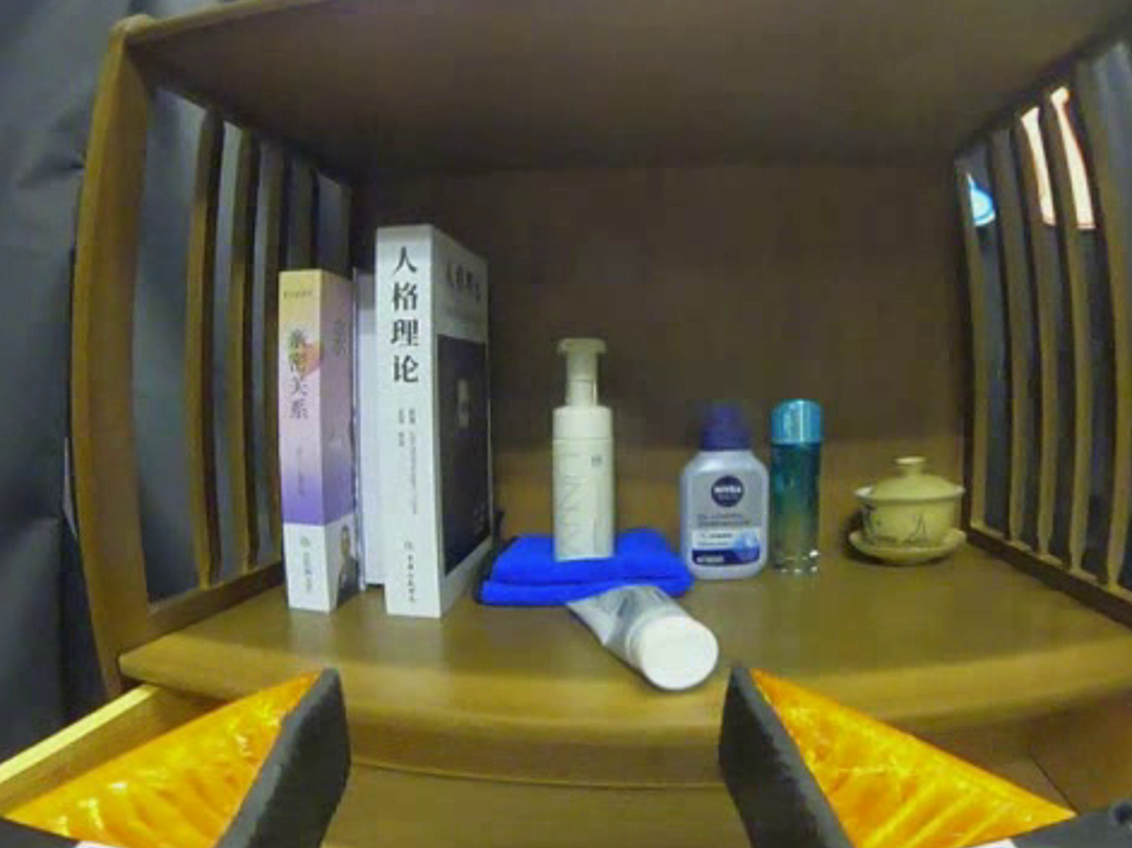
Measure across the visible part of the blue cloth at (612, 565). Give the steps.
Actual span ≈ 12.5 cm
Edges: (485, 574), (682, 561)
Span in pixels = √((682 − 485)² + (574 − 561)²) = 197 px
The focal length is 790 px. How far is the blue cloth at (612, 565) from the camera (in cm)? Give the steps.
Depth = focal length × actual span / span in pixels = 790 × 12.5 / 197 = 50.1 cm
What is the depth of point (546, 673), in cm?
36.1
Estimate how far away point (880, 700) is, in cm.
29.8
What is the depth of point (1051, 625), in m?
0.351
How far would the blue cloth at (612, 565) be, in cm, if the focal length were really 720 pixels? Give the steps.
Depth = focal length × actual span / span in pixels = 720 × 12.5 / 197 = 45.7 cm
